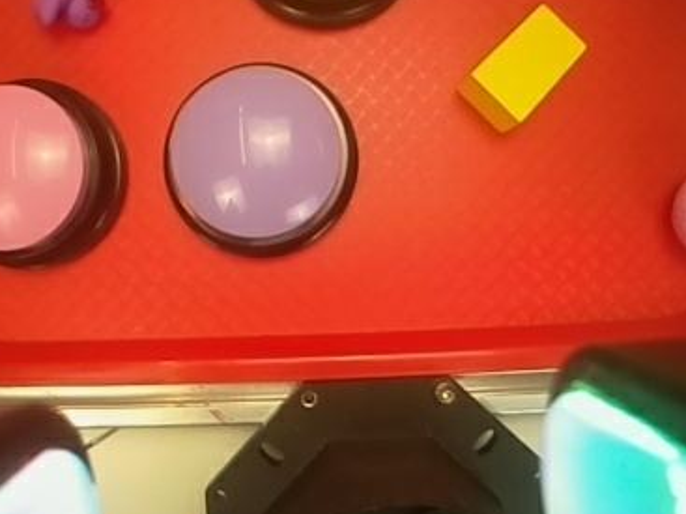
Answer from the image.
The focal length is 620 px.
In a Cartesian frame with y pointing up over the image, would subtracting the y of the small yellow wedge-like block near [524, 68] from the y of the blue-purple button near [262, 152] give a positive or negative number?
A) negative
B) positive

A

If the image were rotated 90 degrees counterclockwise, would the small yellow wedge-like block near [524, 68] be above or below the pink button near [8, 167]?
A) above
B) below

A

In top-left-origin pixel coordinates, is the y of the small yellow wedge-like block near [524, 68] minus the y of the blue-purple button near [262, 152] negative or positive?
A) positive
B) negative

B

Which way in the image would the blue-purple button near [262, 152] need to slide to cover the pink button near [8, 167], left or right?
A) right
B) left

B

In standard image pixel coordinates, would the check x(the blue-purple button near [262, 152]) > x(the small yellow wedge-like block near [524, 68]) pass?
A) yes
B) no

B

